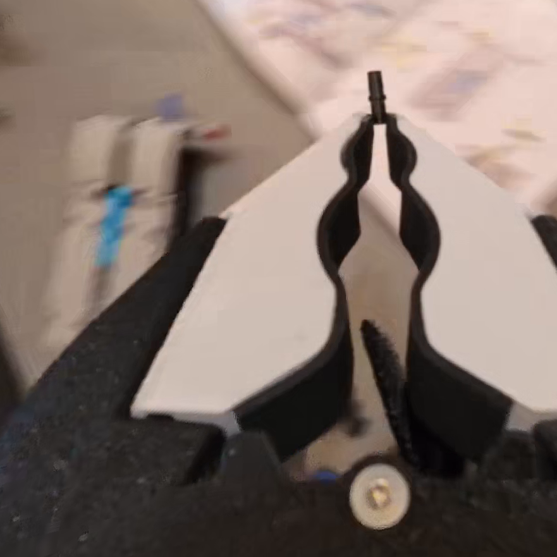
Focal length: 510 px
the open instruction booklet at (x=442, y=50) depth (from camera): 21.6 centimeters
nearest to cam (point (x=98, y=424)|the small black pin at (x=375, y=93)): Point (x=98, y=424)
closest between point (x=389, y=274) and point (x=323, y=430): Point (x=323, y=430)
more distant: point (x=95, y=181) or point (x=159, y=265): Point (x=95, y=181)
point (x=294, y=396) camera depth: 7.3 centimeters
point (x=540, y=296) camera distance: 7.4 centimeters
